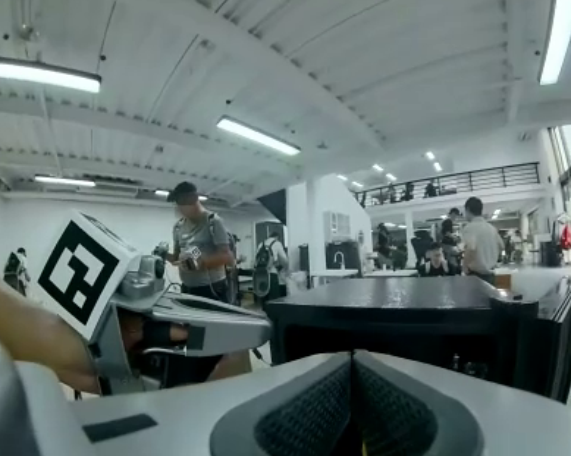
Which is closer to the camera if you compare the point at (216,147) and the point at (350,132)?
the point at (350,132)
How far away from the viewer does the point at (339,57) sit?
175 cm
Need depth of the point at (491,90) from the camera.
160 cm
